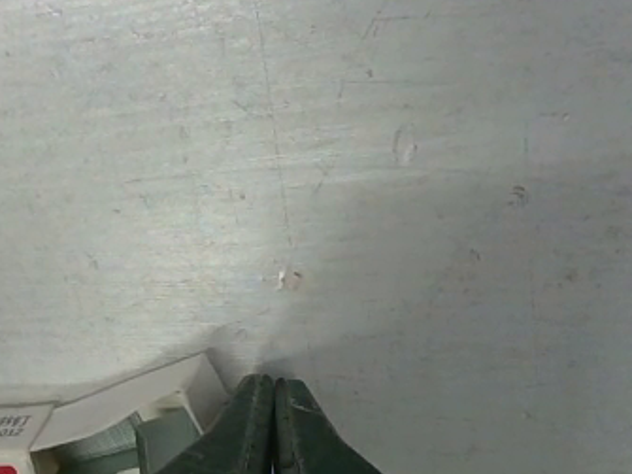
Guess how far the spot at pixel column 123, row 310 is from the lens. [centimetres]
14.7 centimetres
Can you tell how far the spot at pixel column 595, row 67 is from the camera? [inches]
4.8 inches
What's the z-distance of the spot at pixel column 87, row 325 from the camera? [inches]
5.9 inches
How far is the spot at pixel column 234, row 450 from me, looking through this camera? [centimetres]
10.0 centimetres
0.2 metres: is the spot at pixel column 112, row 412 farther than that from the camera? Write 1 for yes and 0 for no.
0
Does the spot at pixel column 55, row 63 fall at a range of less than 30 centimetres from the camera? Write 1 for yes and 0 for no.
1
